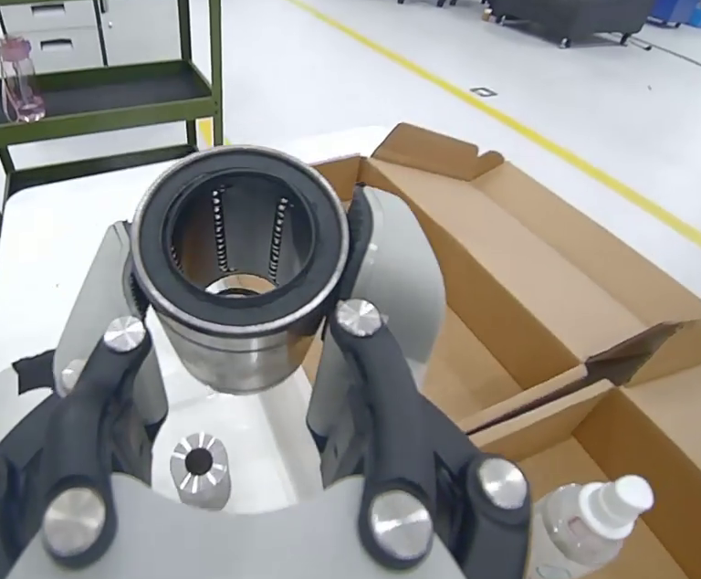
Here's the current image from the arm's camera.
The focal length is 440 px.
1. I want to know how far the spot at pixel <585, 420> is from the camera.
Around 38.0 centimeters.
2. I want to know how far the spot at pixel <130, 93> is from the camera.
Around 109.1 centimeters.
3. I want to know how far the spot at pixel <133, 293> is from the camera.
Around 9.4 centimeters.
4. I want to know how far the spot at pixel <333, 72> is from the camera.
Around 239.6 centimeters.
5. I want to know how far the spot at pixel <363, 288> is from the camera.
Around 10.3 centimeters.
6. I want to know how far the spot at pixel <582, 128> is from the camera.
Around 220.5 centimeters.
